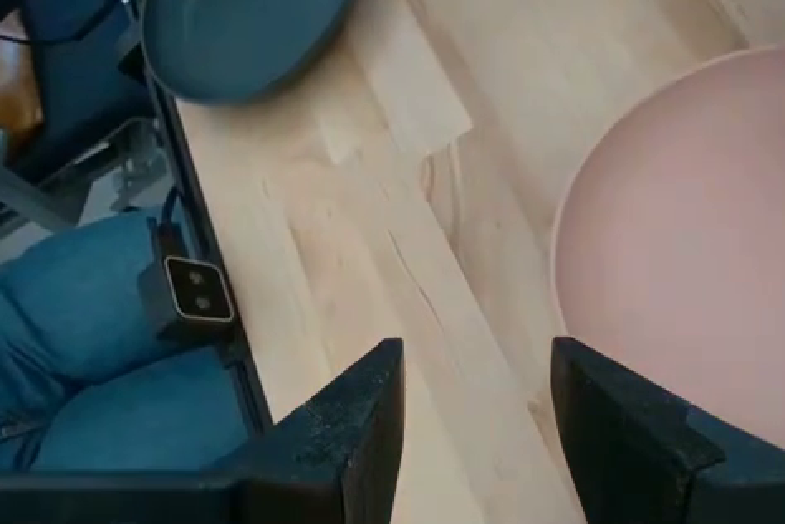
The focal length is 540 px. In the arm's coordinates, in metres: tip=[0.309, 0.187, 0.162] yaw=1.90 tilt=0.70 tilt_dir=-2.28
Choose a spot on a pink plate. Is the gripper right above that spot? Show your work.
Pink plate: at (769, 262)
Spot straight below the gripper: (595, 378)
Error right in the picture ≈ 0.080 m
Error up in the picture ≈ 0.051 m
Picture right, in the arm's axes = (cos(yaw), sin(yaw)) = (cos(1.90), sin(1.90)) = (-0.323, 0.946)
Picture up, in the arm's axes = (-sin(yaw), cos(yaw)) = (-0.946, -0.323)
Move = error right · picture right + error up · picture up = 0.080 · (-0.323, 0.946) + 0.051 · (-0.946, -0.323) = (-0.074, 0.059) m
Target = tip + move = (0.309, 0.187) + (-0.074, 0.059) = (0.235, 0.246) m
Length of the move = √((-0.074)² + 0.059²) = 0.095 m
Lined up (within 0.02 m)? 0.095 ≥ 0.02, so no
